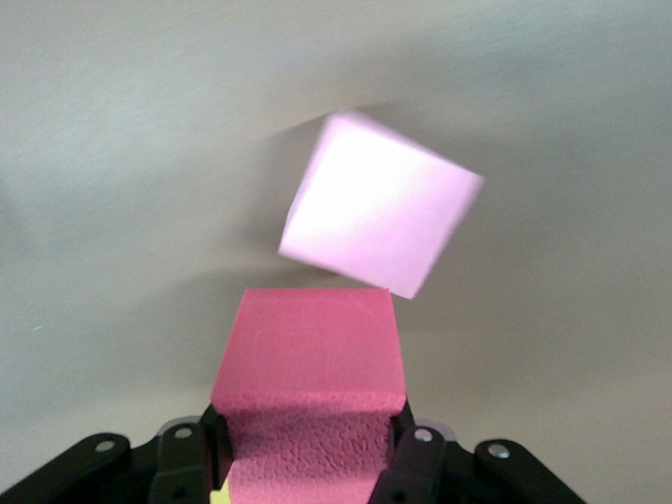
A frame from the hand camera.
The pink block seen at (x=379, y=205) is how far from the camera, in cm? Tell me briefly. The pink block seen at (x=379, y=205) sits 16.5 centimeters from the camera.
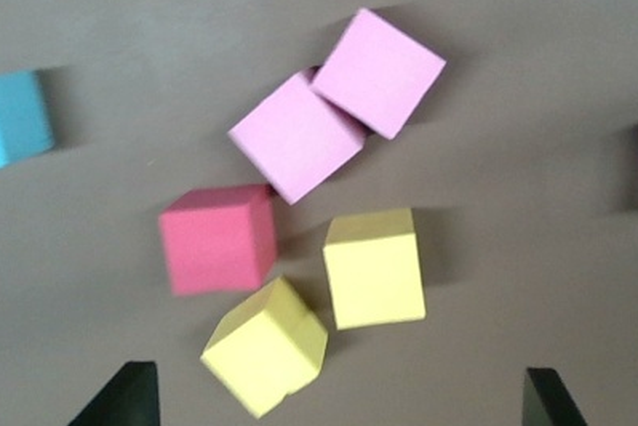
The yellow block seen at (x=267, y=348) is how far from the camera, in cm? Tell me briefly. The yellow block seen at (x=267, y=348) sits 43.3 centimeters from the camera.
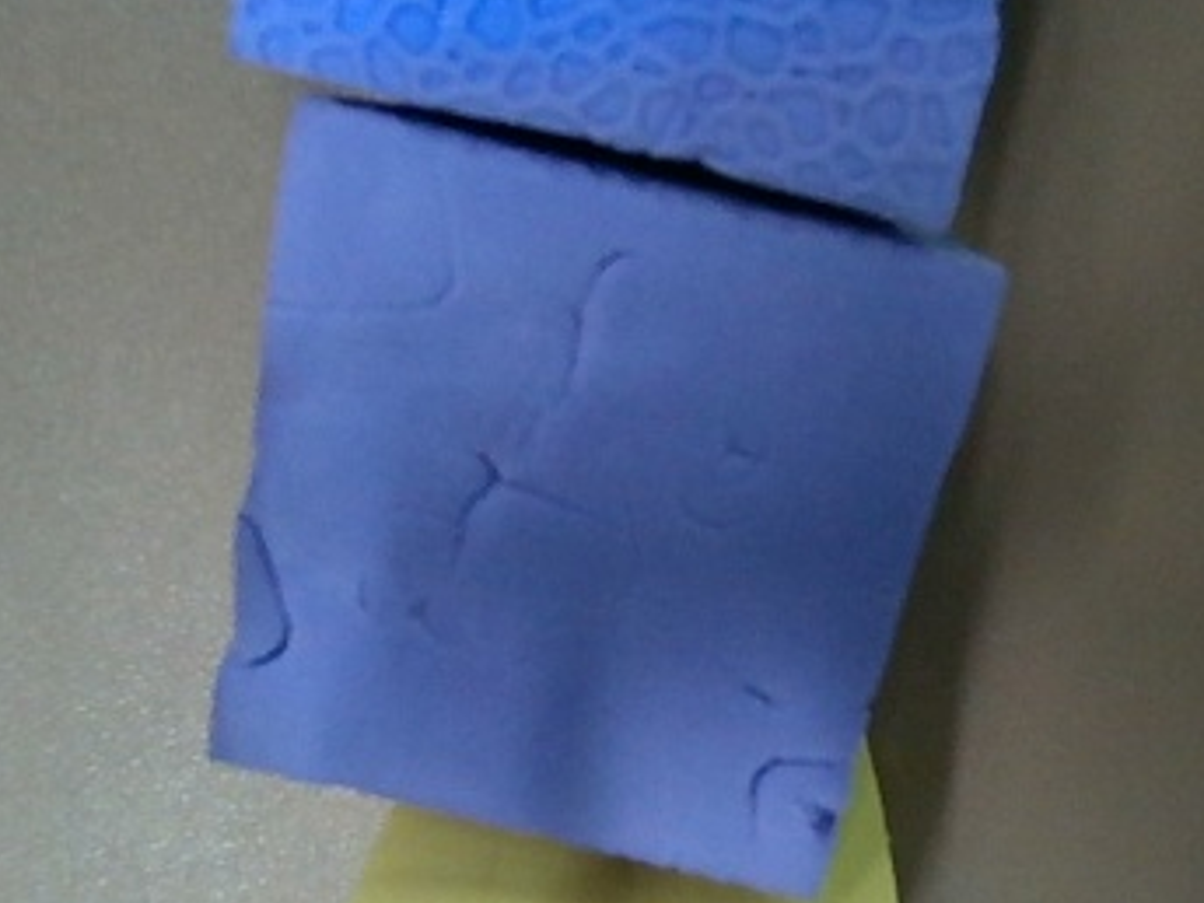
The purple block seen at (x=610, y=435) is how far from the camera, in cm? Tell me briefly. The purple block seen at (x=610, y=435) sits 11.6 centimeters from the camera.
